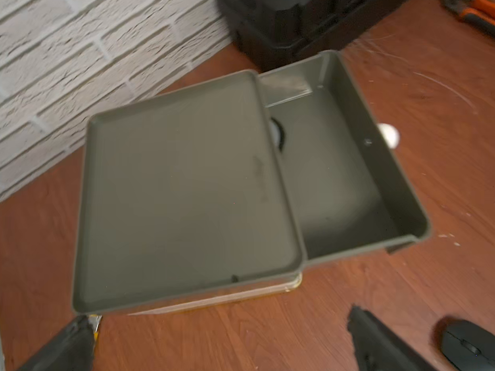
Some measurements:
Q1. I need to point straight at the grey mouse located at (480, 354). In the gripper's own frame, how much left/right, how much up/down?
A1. The gripper should go 292 millimeters right and 224 millimeters down.

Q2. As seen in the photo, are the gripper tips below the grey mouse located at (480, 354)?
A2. No.

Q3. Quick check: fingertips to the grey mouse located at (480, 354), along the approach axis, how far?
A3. 119 millimeters ahead.

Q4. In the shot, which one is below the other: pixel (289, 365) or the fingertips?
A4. Pixel (289, 365) appears below the fingertips in the shot.

